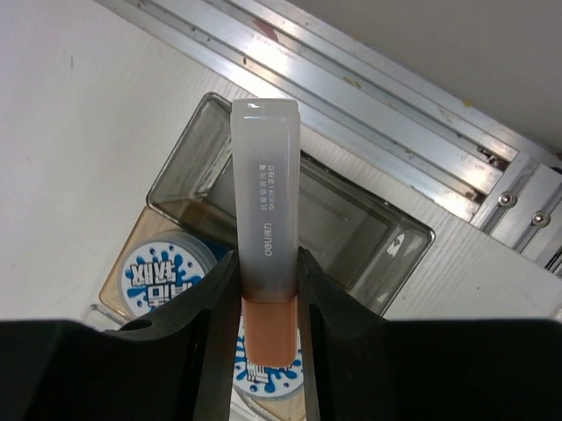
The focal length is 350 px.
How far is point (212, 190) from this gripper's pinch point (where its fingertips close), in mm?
140

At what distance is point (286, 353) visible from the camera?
0.498 feet

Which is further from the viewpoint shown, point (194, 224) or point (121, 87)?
point (121, 87)

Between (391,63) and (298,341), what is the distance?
0.727ft

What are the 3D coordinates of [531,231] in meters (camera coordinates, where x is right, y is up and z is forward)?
(0.197, -0.014, 0.271)

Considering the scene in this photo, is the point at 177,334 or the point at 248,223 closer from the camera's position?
the point at 177,334

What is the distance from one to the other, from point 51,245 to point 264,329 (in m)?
0.252

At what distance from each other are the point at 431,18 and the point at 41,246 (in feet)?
1.155

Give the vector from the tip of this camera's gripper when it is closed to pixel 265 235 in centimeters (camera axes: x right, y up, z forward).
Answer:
(-0.1, 1.1, -2.2)

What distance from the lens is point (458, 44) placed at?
21.9cm

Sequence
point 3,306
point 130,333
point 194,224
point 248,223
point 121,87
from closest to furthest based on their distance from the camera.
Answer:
point 130,333
point 248,223
point 194,224
point 121,87
point 3,306

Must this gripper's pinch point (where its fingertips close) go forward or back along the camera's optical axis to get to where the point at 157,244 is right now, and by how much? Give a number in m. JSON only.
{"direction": "forward", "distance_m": 0.062}

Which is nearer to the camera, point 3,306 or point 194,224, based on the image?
point 194,224

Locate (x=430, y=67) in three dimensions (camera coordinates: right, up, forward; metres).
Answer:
(0.112, 0.110, 0.261)

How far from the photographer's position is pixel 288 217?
125 mm

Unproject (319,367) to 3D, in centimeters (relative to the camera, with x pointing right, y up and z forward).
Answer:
(0.6, -2.7, 6.0)

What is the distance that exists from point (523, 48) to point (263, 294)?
197mm

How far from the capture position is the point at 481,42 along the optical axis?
0.675ft

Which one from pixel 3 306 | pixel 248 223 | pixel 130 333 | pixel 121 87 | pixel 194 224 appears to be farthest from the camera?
pixel 3 306

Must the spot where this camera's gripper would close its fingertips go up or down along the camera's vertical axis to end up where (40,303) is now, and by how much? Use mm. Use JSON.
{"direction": "down", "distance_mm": 64}

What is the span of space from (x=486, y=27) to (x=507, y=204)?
140mm

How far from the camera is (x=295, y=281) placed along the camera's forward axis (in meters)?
0.138

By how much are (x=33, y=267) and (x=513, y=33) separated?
0.397 m

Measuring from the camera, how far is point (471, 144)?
10.71 inches

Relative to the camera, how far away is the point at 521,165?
267 mm

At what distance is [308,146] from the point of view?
26.7 centimetres

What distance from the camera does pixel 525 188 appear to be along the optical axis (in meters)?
0.268
